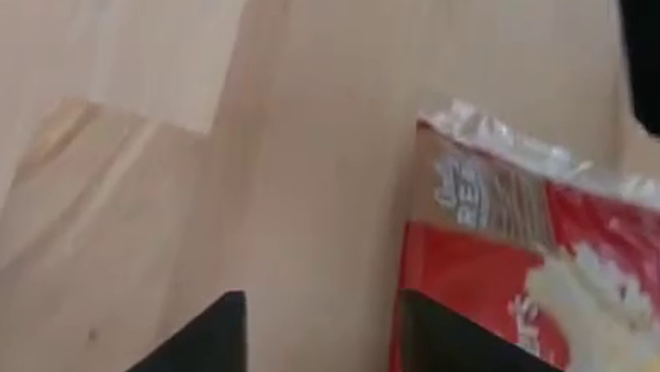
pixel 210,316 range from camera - 8.9 cm
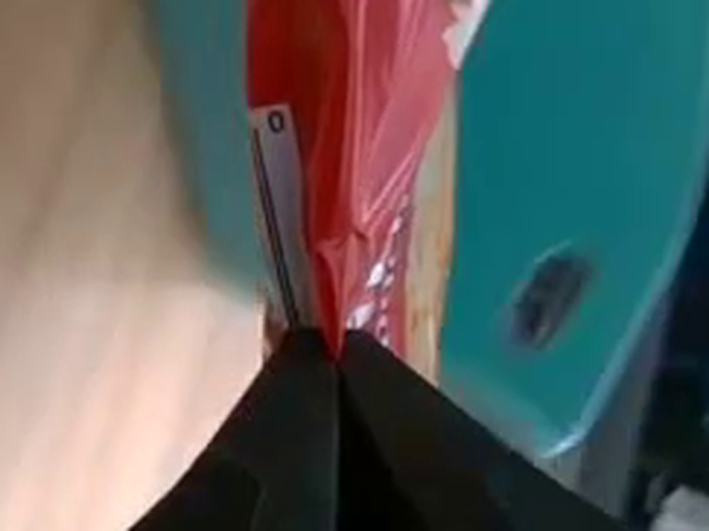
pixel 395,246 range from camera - 11.7 cm
